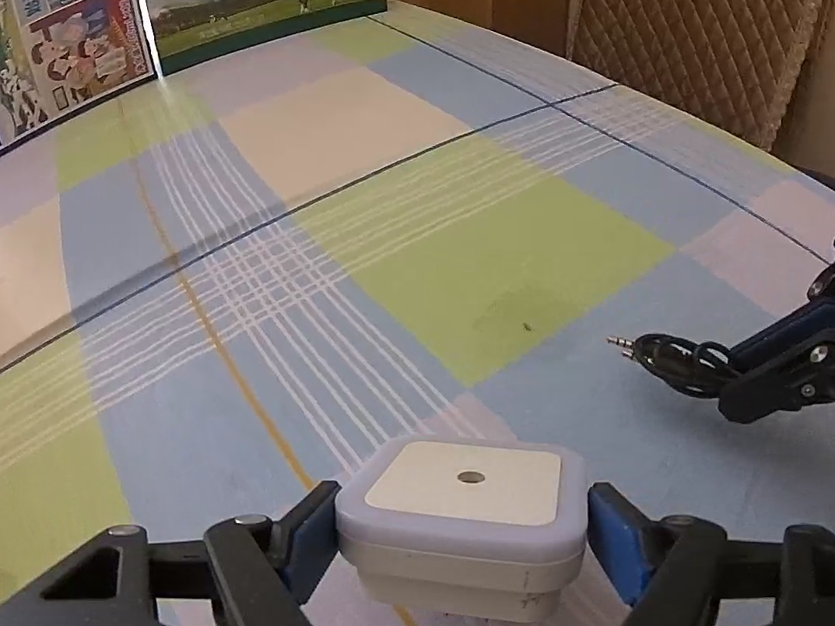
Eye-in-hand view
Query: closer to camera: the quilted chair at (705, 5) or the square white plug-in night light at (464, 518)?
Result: the square white plug-in night light
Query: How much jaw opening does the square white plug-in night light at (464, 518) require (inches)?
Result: ~2.2 inches
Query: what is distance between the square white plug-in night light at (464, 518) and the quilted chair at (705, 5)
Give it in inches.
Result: ~34.5 inches
